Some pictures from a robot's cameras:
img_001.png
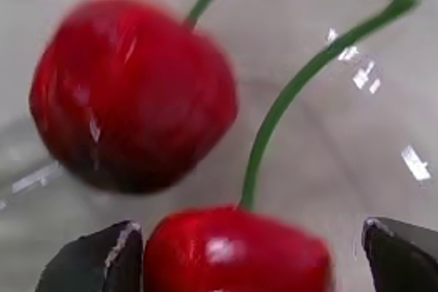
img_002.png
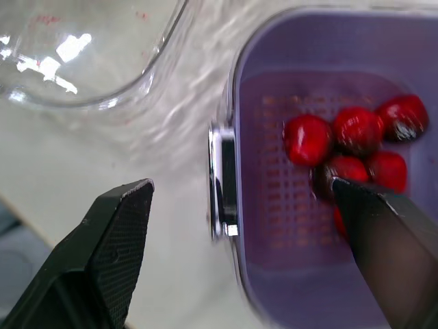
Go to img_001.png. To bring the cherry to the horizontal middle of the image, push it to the right.
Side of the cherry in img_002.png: right.
